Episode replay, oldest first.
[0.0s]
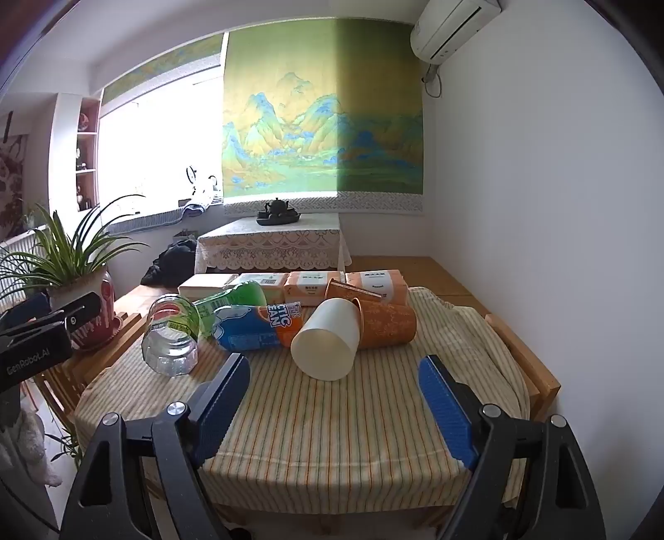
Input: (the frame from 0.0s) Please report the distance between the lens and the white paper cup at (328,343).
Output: 10.9 in.
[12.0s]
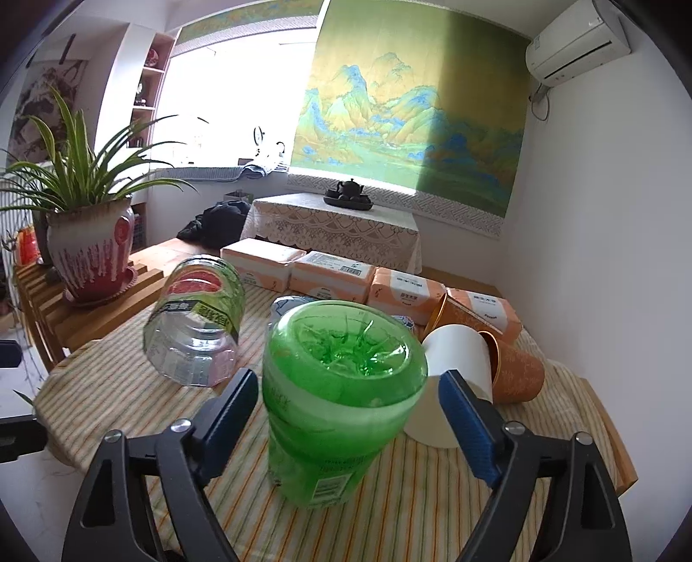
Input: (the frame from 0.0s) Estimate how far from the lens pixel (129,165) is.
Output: 82.4 in.
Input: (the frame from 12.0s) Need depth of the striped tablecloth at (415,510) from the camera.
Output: 5.2 in.
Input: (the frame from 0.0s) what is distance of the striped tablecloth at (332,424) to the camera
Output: 9.3 in.
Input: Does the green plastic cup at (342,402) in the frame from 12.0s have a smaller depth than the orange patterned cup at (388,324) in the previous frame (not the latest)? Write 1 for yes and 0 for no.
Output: 1
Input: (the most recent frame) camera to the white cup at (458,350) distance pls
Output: 7.7 in.
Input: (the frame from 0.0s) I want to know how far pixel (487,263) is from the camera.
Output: 42.8 in.
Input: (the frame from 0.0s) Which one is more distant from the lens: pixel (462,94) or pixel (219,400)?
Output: Pixel (462,94).
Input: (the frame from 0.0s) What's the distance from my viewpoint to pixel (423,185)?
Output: 66.1 in.
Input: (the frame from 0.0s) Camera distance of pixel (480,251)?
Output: 45.2 in.
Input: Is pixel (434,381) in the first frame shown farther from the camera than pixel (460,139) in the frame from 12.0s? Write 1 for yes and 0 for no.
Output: 0
